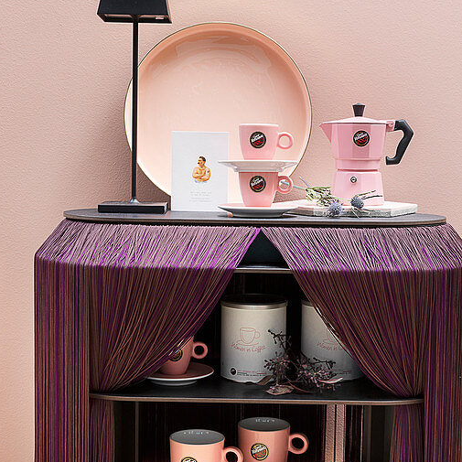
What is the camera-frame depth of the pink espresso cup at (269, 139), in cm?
165.0
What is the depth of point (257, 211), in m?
1.60
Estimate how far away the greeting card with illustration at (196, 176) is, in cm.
167.3
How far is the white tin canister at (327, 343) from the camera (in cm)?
168.0
